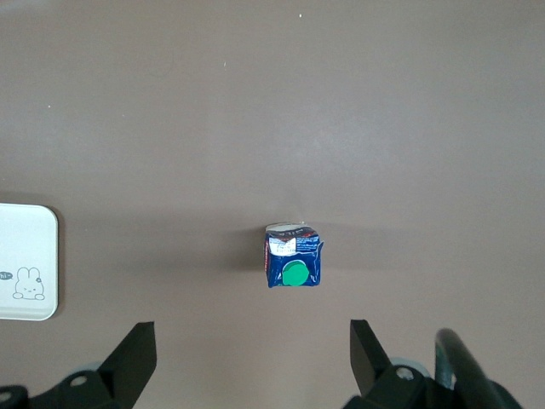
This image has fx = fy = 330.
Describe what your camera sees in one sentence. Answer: A small blue package with a green circle sits on a plain greyish surface, with part of a white item bearing a bunny drawing at the left edge and black gripper fingers at the bottom.
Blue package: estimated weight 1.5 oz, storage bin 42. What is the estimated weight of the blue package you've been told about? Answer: The blue package's estimated weight is 1.5 oz.
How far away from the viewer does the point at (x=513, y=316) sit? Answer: 62.6 cm
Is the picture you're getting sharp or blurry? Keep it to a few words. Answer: Mostly sharp.
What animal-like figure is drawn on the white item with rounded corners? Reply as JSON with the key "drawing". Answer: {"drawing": "bunny"}
